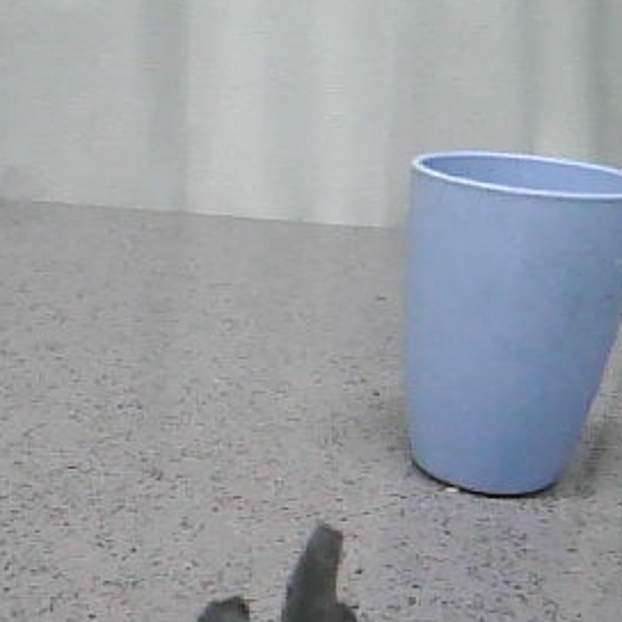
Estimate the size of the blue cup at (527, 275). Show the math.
Physical size ≈ 12.1 cm
Edges: (513, 492), (535, 159)
Apparent size = √((535 - 513)² + (492 - 159)²) = 334 px
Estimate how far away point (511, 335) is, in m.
0.353
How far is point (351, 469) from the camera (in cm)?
39.7
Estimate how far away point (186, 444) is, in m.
0.407
